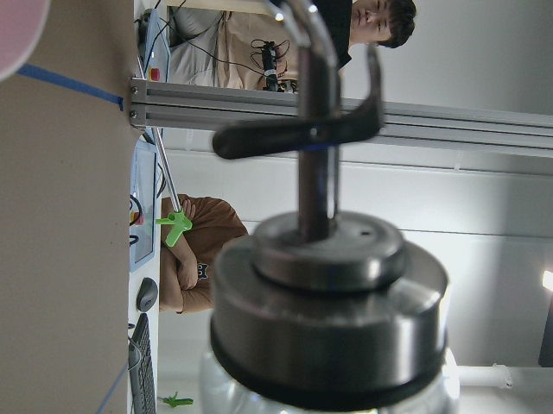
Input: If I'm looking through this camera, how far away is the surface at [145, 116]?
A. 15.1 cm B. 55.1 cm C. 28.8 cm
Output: B. 55.1 cm
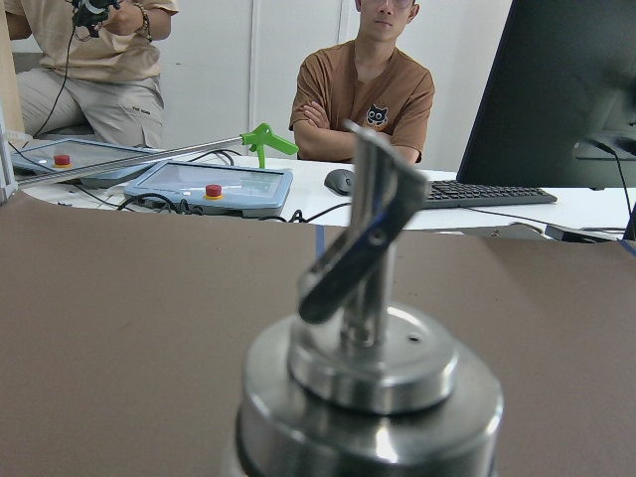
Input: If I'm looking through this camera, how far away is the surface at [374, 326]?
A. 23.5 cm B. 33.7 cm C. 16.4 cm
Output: C. 16.4 cm
